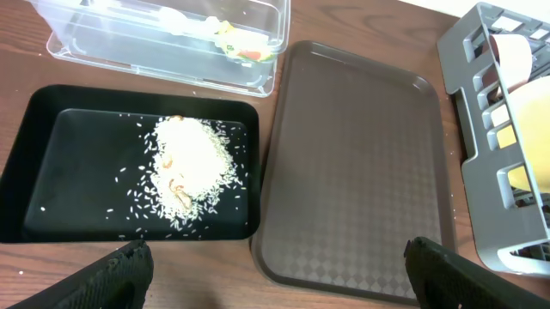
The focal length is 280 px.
What's the approach distance from the fingertips to the black tray at 79,142? Use centimetres.

25.0 centimeters

State whether the black tray at 79,142 appears left or right of the gripper.

left

